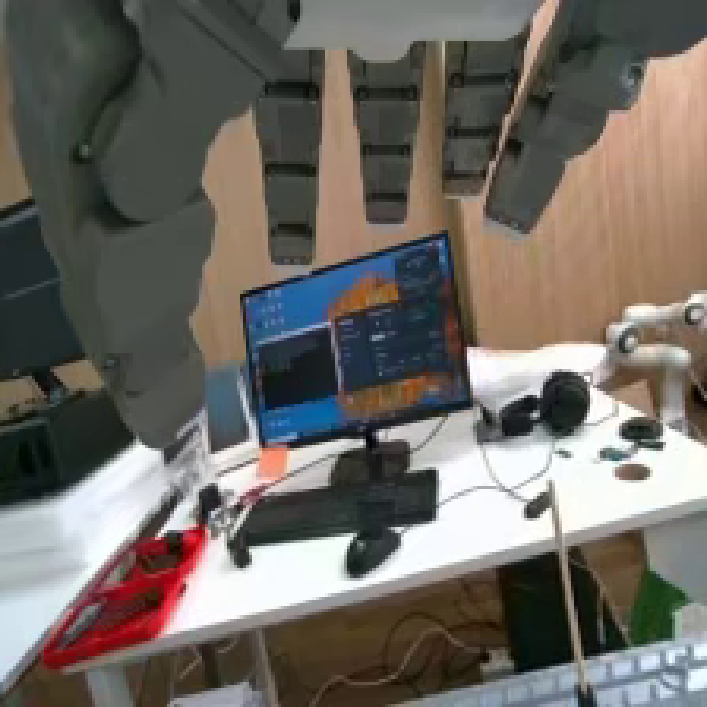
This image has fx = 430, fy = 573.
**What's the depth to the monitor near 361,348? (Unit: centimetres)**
106.4 centimetres

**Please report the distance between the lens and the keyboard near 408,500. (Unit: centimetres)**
87.7 centimetres

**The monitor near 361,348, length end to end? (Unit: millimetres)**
529 millimetres

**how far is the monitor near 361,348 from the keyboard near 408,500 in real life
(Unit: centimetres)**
31.3 centimetres

